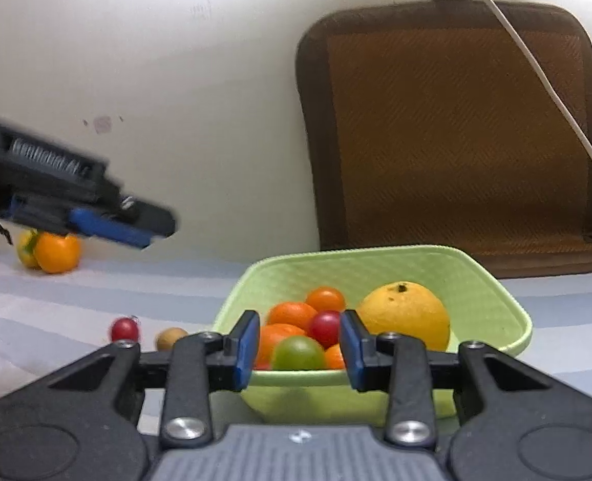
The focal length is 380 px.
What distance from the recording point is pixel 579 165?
14.47 inches

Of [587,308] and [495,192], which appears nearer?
[587,308]

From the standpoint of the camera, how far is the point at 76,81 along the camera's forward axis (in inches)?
19.76

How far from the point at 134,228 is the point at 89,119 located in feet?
1.395

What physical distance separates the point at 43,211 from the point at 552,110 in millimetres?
503

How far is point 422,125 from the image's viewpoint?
397 millimetres

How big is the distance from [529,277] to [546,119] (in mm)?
186

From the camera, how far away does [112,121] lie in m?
0.507

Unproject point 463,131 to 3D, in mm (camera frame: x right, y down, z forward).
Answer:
(188, -122, 389)

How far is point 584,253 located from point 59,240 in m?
0.720

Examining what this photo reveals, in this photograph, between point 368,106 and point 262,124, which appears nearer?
point 368,106

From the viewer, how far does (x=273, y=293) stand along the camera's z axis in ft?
1.017

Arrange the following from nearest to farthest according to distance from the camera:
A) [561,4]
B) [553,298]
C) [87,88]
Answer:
[553,298]
[561,4]
[87,88]

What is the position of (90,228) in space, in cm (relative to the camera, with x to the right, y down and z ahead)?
(-13.1, -0.7, 22.0)

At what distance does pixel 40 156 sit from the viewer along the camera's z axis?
14.0 cm

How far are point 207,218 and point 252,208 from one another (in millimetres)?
68

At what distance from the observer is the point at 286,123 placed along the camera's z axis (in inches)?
17.85

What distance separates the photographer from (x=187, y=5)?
1.417ft

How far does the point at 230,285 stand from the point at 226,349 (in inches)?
12.95

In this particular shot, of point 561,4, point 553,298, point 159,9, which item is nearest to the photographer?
point 553,298

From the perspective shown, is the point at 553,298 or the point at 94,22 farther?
the point at 94,22

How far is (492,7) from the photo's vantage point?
271mm

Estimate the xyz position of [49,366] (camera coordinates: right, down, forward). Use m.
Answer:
(-0.208, 0.107, 0.262)
